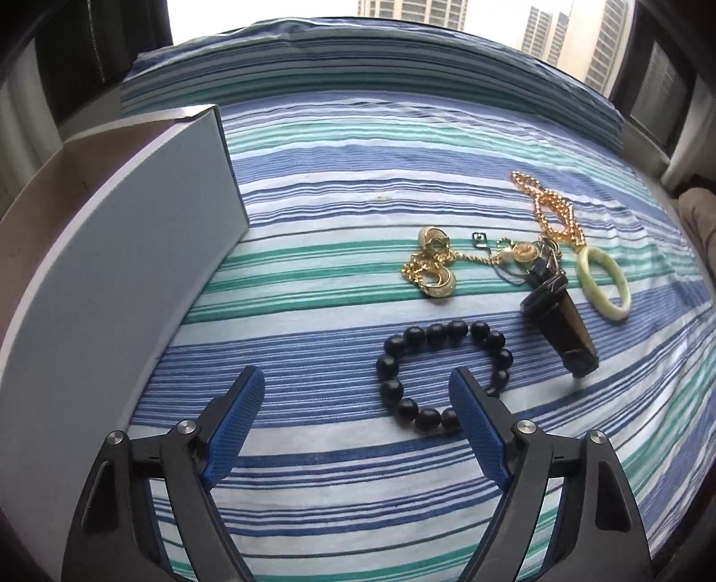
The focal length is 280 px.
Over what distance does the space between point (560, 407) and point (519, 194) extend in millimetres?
210

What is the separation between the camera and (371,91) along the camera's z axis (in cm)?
36.5

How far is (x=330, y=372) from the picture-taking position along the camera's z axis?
0.477 feet

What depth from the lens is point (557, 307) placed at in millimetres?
129

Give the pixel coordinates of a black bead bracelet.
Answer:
[405, 358]

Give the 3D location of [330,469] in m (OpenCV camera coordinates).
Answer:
(-0.013, 0.086, 0.119)

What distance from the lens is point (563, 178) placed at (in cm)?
27.3

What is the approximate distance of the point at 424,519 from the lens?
0.105 meters

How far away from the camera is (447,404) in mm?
137

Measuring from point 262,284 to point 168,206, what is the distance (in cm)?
7.9

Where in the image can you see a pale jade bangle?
[604,284]

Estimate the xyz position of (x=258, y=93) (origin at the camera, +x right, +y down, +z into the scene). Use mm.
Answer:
(-163, -341, 350)

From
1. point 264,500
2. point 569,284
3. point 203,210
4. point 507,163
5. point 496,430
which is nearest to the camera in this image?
point 496,430

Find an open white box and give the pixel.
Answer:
(112,269)

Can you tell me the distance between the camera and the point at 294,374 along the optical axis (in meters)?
0.144

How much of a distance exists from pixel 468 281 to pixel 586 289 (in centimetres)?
12.2

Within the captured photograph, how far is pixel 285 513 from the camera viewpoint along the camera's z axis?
105mm

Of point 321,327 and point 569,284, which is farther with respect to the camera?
point 569,284

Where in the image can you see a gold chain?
(551, 211)

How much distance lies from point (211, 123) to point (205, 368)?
0.461ft

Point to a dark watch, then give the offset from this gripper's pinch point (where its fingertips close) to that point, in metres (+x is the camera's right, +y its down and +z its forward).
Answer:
(560, 327), offset (0.121, -0.017, -0.001)
